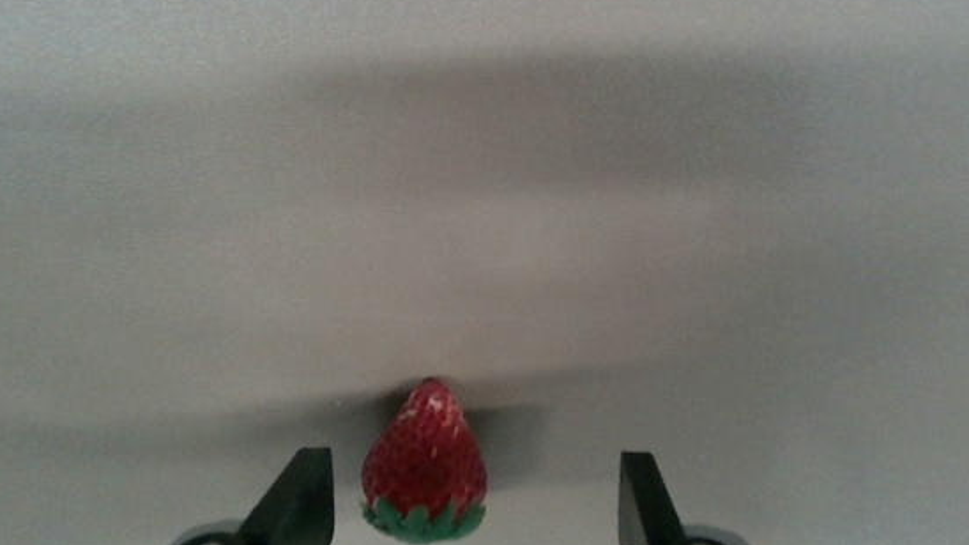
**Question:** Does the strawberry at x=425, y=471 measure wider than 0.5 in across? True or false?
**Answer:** True.

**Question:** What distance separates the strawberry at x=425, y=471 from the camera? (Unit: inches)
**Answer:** 6.2 in.

